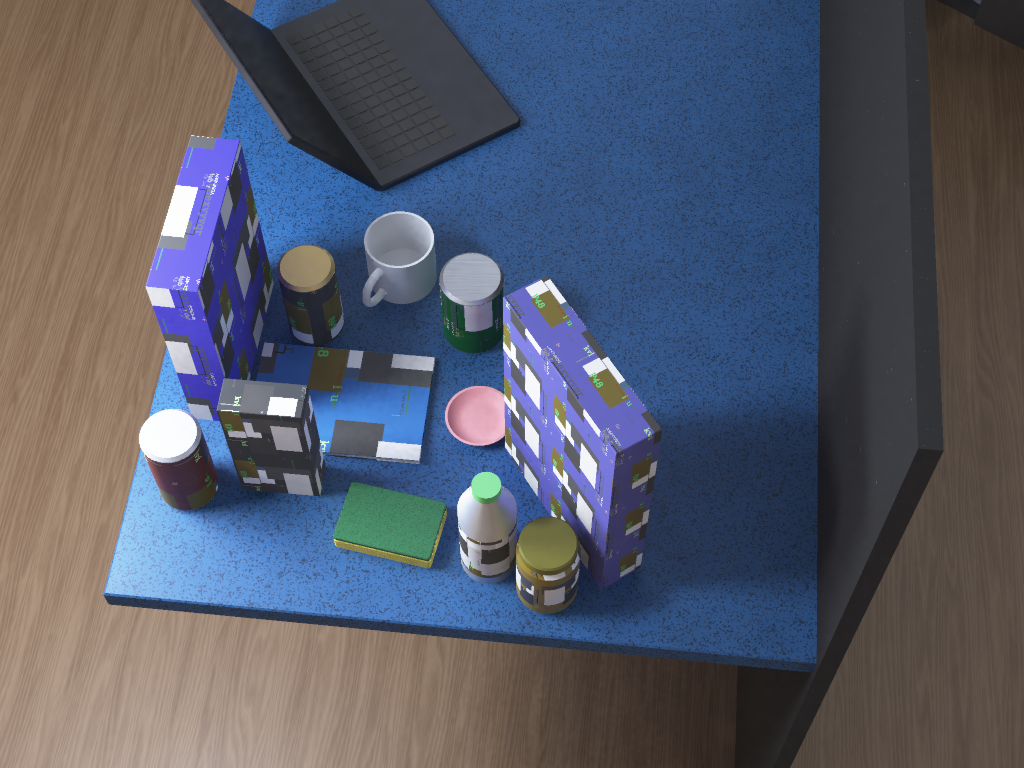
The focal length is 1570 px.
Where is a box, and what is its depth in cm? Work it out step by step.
Position in the image: (211, 273)
Edges: (183, 391), (242, 151)
Size in pixels = √((242 - 183)² + (391 - 151)²) = 247 px
Real size ≈ 27.6 cm
Depth = focal length · real size / size in pixels = 1570 · 27.6 / 247 = 175.4 cm
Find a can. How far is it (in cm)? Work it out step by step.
Position in the image: (311, 294)
Edges: (283, 300), (338, 289)
Size in pixels = √((338 - 283)² + (300 - 289)²) = 56 px
Real size ≈ 6.4 cm
Depth = focal length · real size / size in pixels = 1570 · 6.4 / 56 = 179.4 cm
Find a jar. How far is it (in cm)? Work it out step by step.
Position in the image: (547, 565)
Edges: (516, 565), (579, 565)
Size in pixels = 579 - 516 = 63 px
Real size ≈ 6.5 cm
Depth = focal length · real size / size in pixels = 1570 · 6.5 / 63 = 162.0 cm
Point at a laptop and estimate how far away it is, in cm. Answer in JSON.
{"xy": [366, 85], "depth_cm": 207.0}
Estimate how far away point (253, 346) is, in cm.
185.3
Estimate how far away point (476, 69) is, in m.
2.084
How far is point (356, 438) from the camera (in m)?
1.801
